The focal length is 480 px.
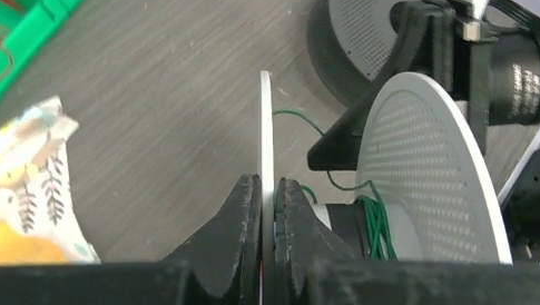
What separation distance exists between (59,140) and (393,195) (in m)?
0.34

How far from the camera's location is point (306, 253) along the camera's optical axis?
0.284 ft

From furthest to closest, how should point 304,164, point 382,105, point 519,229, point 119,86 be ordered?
point 519,229, point 304,164, point 119,86, point 382,105

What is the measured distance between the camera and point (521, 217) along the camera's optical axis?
55.0 centimetres

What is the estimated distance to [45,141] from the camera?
0.44 metres

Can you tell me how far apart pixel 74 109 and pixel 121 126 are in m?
0.05

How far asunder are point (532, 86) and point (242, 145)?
0.971 ft

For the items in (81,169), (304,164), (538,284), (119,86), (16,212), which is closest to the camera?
(538,284)

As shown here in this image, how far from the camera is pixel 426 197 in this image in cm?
17.8

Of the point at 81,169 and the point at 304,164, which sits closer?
the point at 81,169

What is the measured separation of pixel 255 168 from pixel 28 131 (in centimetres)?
21.3

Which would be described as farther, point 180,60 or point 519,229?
point 519,229

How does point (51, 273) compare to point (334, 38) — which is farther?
point (334, 38)

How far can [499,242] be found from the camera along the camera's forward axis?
12.9 centimetres

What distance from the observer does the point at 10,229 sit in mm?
405

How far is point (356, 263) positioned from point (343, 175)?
1.617 feet

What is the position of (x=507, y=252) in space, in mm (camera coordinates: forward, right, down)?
(129, 63, 27)

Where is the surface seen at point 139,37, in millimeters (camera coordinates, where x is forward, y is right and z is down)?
(501, -137, -121)

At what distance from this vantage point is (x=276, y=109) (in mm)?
523

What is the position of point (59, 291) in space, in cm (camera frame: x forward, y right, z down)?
(3.3, -1.4, 1.0)

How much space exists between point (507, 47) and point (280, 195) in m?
0.20

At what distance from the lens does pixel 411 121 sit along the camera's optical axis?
195mm

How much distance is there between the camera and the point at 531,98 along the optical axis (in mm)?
267
